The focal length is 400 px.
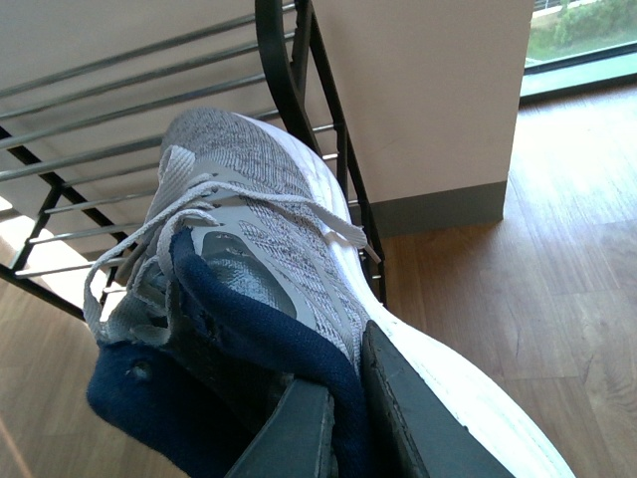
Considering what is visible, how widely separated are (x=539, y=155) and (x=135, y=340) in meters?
0.910

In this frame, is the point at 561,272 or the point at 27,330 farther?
the point at 27,330

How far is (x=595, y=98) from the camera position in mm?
871

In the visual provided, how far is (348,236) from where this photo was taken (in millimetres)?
147

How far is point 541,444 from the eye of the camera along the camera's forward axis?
112mm

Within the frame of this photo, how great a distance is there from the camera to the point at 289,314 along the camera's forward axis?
8.1 cm

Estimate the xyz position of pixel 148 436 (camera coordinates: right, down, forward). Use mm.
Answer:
(-40, 46, 93)

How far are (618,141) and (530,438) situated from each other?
91.4 centimetres

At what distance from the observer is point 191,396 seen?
10.1cm

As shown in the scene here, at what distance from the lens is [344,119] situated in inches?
19.93

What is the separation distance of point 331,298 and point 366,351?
15mm

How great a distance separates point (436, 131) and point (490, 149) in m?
0.093

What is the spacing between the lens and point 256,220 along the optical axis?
10.8 cm

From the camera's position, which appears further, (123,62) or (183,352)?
(123,62)

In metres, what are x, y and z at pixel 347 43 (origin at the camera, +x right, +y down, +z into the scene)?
(0.033, -0.225, 0.442)

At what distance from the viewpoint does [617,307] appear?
615 mm

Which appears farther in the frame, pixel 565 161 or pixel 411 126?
pixel 565 161

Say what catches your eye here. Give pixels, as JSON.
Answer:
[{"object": "floor-level glazed window", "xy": [587, 34]}, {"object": "dark grey skirting board", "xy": [438, 211]}]
